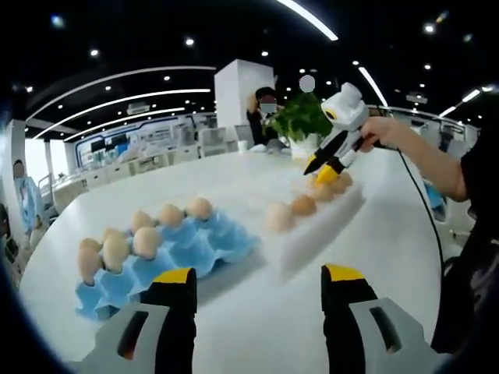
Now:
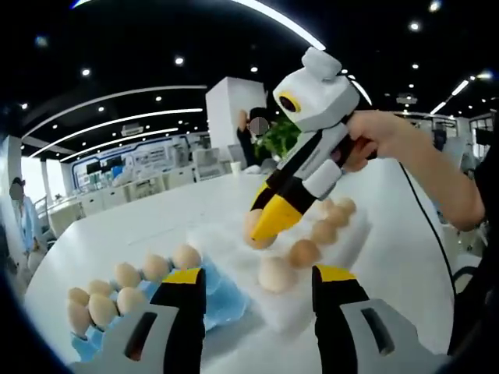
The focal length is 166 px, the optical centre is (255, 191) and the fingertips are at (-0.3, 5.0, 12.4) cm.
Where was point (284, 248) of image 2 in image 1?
[287, 200]
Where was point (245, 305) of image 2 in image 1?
[251, 245]
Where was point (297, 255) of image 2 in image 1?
[298, 206]
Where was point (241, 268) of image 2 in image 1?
[248, 215]
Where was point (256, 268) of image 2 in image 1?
[261, 215]
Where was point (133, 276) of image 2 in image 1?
[149, 223]
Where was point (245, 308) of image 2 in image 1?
[251, 247]
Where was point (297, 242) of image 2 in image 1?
[298, 196]
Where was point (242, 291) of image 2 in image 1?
[249, 233]
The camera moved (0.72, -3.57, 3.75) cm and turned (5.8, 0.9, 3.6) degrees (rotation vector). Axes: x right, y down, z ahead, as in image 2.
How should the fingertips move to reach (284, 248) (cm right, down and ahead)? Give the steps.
Match in image 1: (287, 200)
Lens distortion: too large to triangulate
Depth ≈ 21.6 cm
Right of the camera ≈ 4.1 cm
Down from the camera ≈ 8.0 cm
Offset = (right, down, depth) - fingertips = (4.1, 8.0, 21.6) - (-0.3, 5.0, 12.4) = (4.4, 3.0, 9.2) cm
Would the fingertips close on that exact spot? no
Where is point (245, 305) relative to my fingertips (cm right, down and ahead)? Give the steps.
Match in image 1: (251, 245)
Lens distortion: too large to triangulate
Depth ≈ 13.4 cm
Right of the camera ≈ -1.0 cm
Down from the camera ≈ 11.1 cm
Offset = (right, down, depth) - fingertips = (-1.0, 11.1, 13.4) - (-0.3, 5.0, 12.4) = (-0.7, 6.1, 1.0) cm
Would the fingertips close on that exact spot? no
